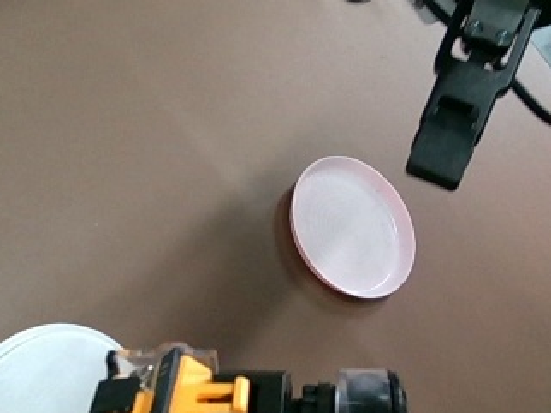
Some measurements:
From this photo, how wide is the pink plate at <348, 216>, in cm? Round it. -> 18cm.
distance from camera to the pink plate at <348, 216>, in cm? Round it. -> 84cm.
